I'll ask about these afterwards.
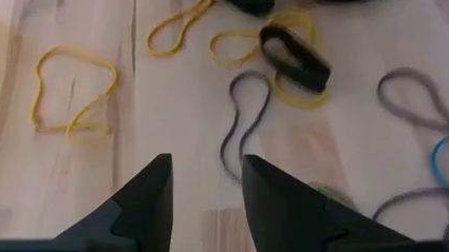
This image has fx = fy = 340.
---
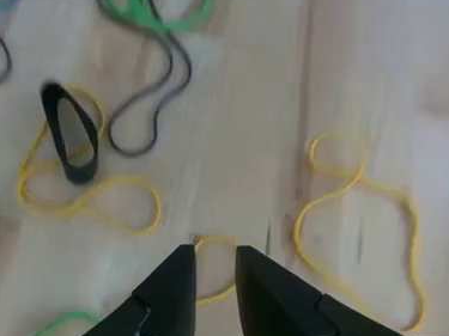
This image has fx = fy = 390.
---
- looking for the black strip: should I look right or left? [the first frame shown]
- right
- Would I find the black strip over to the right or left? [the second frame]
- left
